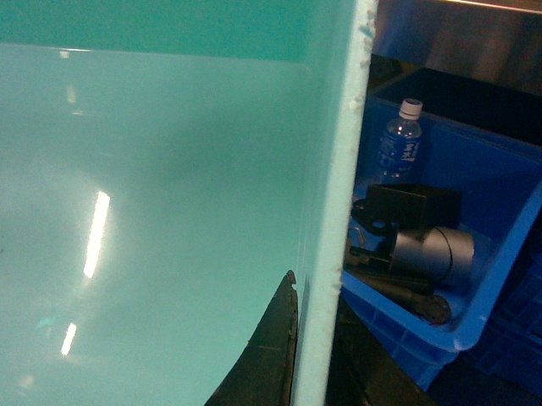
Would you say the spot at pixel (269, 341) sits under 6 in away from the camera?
yes

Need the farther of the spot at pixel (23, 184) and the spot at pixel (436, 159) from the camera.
spot at pixel (436, 159)

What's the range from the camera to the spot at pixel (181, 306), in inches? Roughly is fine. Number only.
6

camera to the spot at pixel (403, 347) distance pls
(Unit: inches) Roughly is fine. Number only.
12

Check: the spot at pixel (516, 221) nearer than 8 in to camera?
no

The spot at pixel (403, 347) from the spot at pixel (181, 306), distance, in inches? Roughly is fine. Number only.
9

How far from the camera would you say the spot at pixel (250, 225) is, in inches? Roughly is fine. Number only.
6

